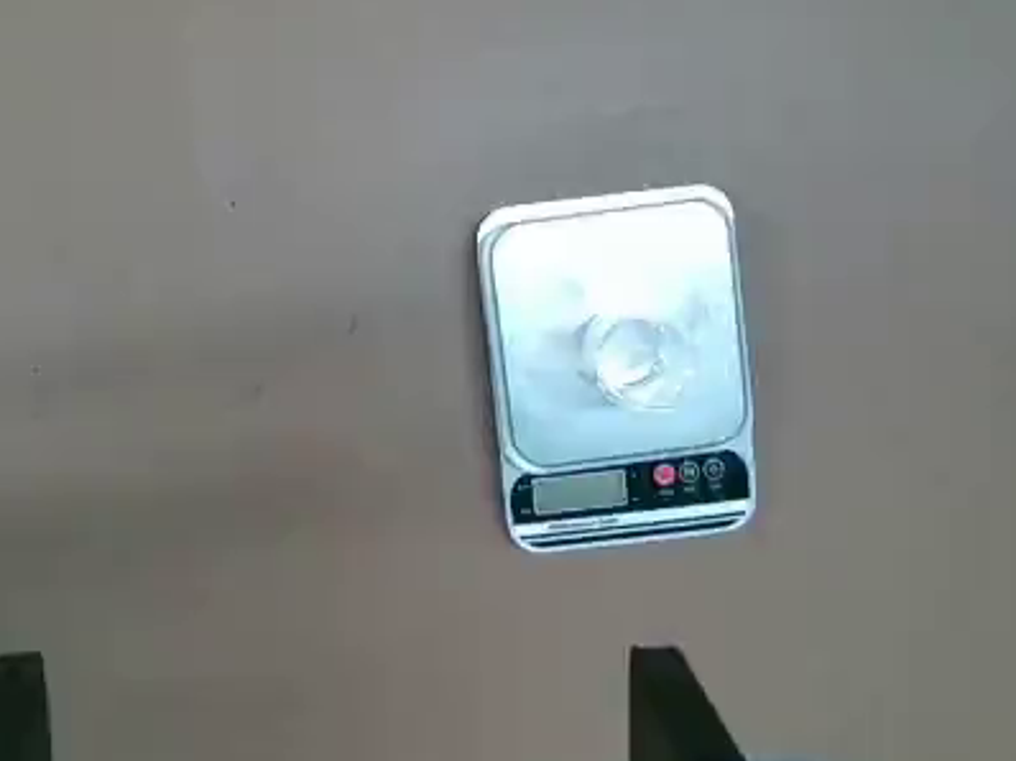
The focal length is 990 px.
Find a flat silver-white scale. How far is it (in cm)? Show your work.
Pixel: (547, 404)
Endpoints: (601, 196), (637, 542)
Apparent size = √((637 − 601)² + (542 − 196)²) = 348 px
Actual size ≈ 20.7 cm
Depth = focal length × actual size / apparent size = 990 × 20.7 / 348 = 58.9 cm
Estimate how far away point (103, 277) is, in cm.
58.5
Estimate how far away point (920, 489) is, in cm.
59.5
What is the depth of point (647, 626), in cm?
60.4
